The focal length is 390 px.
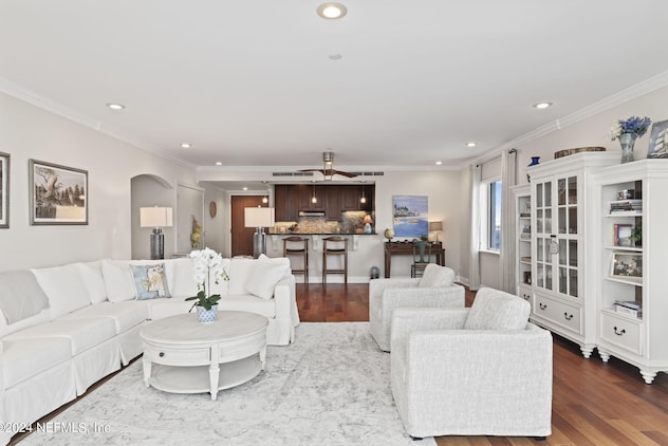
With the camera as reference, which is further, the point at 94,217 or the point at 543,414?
the point at 94,217

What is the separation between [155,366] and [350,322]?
238cm

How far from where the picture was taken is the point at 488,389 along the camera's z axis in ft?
7.52

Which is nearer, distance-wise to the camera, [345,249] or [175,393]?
[175,393]

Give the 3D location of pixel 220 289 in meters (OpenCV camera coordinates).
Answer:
(-1.33, 0.77, 4.61)

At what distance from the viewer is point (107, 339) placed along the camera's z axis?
3.33 meters

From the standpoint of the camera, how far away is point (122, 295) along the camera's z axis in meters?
4.13

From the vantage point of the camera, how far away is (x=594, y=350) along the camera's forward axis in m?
3.86

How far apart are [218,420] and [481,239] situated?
6.26 m

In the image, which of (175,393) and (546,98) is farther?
(546,98)

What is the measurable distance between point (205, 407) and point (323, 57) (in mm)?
2628

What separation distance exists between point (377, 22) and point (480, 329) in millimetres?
2093

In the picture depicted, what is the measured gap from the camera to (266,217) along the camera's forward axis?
5963mm

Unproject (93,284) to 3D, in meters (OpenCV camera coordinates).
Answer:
(-2.42, 0.62, 3.95)

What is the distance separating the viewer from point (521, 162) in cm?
573

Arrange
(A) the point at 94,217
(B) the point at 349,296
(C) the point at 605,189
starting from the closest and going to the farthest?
(C) the point at 605,189 → (A) the point at 94,217 → (B) the point at 349,296

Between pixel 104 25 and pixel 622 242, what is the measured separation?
4.37m

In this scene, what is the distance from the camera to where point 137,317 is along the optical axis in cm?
386

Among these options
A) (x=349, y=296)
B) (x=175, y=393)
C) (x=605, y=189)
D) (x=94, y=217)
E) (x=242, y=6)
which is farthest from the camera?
(x=349, y=296)

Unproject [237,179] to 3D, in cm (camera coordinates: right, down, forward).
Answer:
(-204, -92, 827)

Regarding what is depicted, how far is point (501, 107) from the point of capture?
419cm

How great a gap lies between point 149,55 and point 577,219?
4018 mm

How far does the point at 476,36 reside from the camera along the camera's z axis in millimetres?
2578
